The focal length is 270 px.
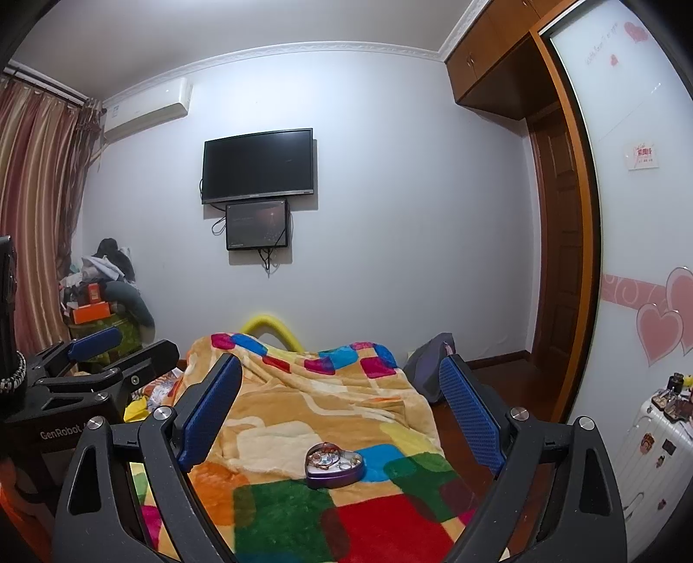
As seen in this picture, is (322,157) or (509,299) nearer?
(322,157)

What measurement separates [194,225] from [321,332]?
1107 mm

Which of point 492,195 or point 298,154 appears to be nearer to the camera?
point 298,154

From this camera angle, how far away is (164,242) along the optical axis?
156.9 cm

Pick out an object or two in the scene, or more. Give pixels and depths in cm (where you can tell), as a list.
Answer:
- grey bag [427, 364]: 152.0 cm
- purple heart-shaped tin [335, 464]: 38.5 cm
- white suitcase [650, 451]
- blanket [329, 416]: 55.2 cm

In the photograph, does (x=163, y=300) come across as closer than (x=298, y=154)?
No

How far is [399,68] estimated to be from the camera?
1.461 meters

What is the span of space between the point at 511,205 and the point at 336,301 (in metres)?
1.495

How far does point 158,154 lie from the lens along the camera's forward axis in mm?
1469

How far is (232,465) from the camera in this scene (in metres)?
0.374

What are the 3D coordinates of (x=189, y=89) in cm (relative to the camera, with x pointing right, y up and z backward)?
(-110.8, 147.6, -137.0)

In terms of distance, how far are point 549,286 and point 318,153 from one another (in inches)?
75.25

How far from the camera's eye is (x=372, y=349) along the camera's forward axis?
99.1cm

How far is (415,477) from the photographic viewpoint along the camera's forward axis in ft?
1.153

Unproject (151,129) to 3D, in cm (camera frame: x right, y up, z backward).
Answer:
(-144.3, 121.8, -142.8)

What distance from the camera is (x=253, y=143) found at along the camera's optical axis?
144.2cm

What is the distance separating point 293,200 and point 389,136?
0.768 metres

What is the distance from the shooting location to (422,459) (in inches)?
15.78
